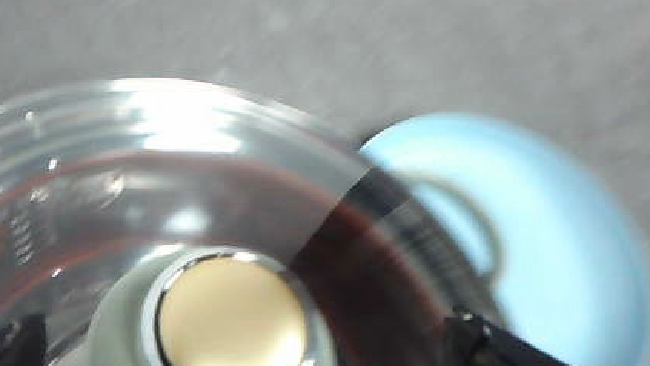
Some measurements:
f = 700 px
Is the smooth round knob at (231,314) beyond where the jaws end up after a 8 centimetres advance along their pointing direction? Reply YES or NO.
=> NO.
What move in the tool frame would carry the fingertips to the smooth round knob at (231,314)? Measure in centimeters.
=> Move 0.4 centimetres left, 2.2 centimetres down and 4.4 centimetres forward.
